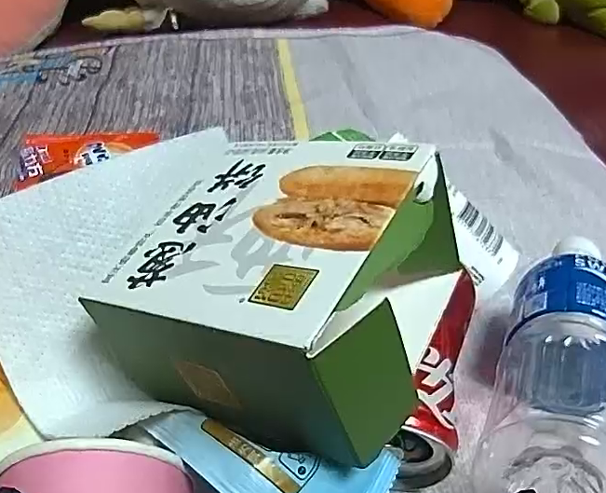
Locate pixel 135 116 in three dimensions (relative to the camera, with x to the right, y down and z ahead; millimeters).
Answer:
(-137, -111, 457)

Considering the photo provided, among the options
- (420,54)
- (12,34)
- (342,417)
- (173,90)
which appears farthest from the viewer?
(12,34)

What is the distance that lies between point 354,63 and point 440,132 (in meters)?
0.143

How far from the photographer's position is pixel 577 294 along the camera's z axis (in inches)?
8.96

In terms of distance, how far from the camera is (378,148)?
19.7 centimetres

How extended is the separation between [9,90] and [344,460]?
0.503 meters

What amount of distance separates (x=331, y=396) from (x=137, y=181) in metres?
0.130

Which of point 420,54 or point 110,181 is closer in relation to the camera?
point 110,181

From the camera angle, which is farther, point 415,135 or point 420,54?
point 420,54

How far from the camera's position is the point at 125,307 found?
171 millimetres

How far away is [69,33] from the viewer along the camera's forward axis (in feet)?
2.647

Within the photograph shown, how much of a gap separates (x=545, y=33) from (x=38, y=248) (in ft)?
3.105

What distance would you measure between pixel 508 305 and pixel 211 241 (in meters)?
0.190

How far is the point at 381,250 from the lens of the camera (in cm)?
15.6

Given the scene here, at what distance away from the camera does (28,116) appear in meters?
0.468

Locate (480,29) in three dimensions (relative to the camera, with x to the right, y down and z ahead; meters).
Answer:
(0.304, -0.379, 0.903)

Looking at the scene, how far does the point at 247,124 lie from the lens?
0.433 m

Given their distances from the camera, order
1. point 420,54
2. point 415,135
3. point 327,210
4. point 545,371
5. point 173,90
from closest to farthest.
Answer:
point 327,210
point 545,371
point 415,135
point 173,90
point 420,54

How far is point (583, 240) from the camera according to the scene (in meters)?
0.285

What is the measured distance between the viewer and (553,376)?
7.87 inches

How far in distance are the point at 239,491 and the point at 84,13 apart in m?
0.906

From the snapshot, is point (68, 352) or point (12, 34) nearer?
point (68, 352)

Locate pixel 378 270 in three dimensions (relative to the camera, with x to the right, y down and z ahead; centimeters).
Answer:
(2.0, 0.6, 15.2)
